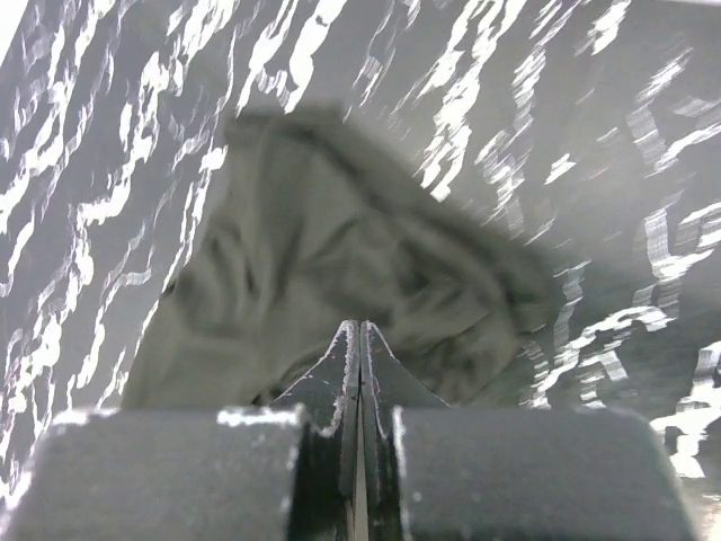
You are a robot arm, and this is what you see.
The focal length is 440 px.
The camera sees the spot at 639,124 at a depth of 27 cm.
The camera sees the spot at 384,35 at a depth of 34 cm.
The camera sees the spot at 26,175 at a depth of 44 cm.
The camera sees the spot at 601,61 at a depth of 29 cm.
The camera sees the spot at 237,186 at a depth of 36 cm.
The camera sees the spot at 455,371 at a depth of 28 cm.
